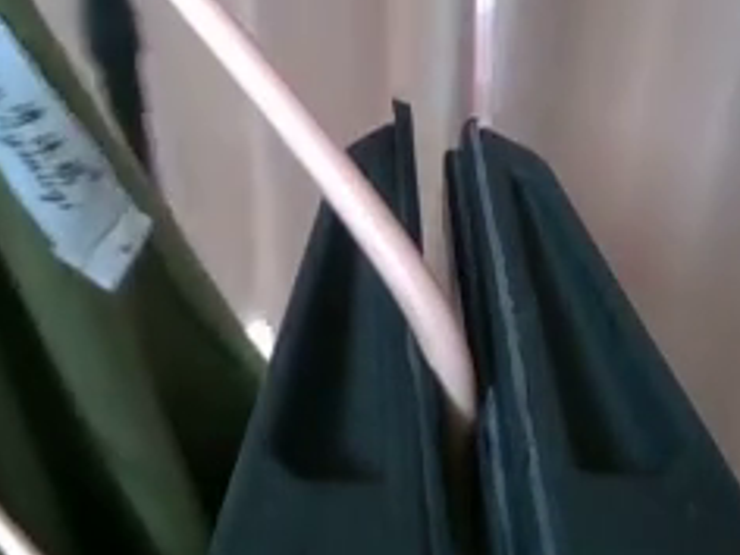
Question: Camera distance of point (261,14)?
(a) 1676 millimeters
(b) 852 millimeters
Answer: (b)

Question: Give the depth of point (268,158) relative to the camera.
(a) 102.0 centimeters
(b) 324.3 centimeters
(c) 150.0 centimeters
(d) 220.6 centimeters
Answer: (a)

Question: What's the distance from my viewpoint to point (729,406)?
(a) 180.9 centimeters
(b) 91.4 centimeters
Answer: (b)

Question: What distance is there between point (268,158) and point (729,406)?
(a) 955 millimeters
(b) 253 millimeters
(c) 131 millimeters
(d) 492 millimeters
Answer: (d)

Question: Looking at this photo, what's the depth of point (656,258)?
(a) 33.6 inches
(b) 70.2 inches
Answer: (a)

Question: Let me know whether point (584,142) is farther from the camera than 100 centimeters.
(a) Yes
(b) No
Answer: (b)

